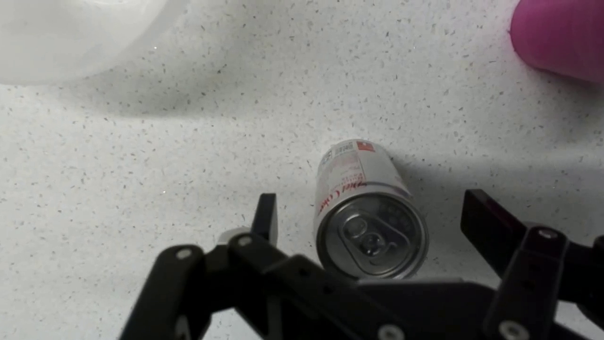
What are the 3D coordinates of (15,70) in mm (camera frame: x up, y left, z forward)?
(51, 146, 175)

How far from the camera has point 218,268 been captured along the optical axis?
0.112 metres

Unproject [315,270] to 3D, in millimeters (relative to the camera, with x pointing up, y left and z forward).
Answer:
(-27, -3, 94)

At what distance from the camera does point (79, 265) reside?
11.87 inches

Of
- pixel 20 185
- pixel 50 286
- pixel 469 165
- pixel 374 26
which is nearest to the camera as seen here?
pixel 374 26

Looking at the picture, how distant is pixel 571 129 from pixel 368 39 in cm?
15.9

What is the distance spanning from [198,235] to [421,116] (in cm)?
19.9

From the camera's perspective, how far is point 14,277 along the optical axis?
30.9 centimetres

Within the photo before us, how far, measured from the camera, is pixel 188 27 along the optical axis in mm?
240

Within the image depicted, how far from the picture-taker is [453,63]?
0.239 metres

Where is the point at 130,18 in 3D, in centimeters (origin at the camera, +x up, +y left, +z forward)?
(10.4, 11.9, 23.6)

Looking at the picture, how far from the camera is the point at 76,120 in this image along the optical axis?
26.3 centimetres

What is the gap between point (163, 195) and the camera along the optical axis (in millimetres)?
278

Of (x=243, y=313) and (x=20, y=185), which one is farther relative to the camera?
(x=20, y=185)

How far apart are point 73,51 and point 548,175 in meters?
0.336

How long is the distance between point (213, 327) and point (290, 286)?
0.269 meters

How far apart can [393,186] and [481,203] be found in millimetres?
37

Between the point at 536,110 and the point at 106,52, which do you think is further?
the point at 536,110

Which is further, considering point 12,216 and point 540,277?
point 12,216

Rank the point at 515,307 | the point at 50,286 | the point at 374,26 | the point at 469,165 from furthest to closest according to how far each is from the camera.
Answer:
the point at 50,286 > the point at 469,165 > the point at 374,26 > the point at 515,307

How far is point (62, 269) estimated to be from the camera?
0.996ft

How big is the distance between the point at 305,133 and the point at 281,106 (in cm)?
2.7

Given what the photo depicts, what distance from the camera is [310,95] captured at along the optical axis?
0.819 feet
